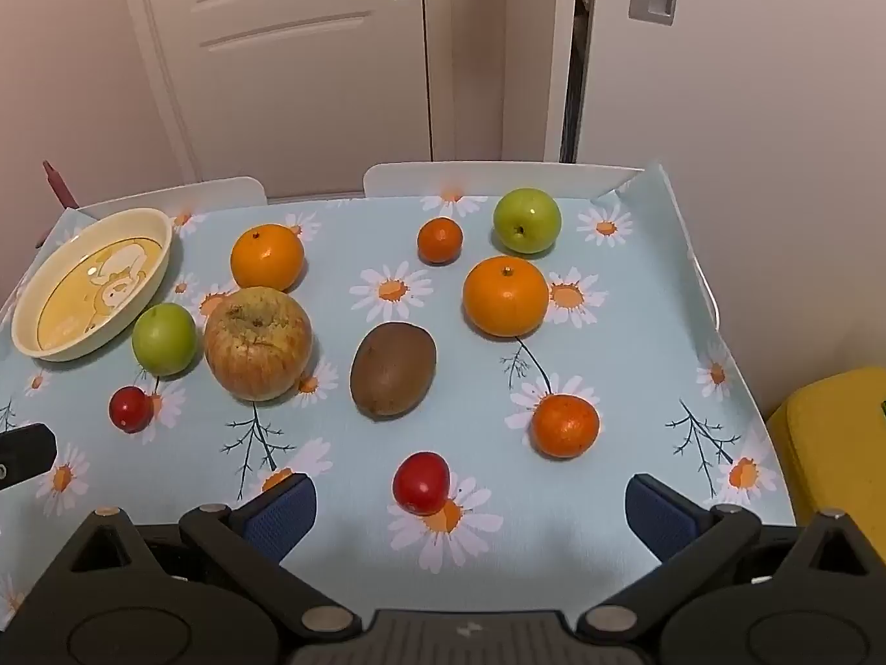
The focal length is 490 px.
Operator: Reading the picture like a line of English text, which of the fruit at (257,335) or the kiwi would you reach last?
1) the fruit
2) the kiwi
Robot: 2) the kiwi
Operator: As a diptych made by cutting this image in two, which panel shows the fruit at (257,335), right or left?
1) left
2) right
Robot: 1) left
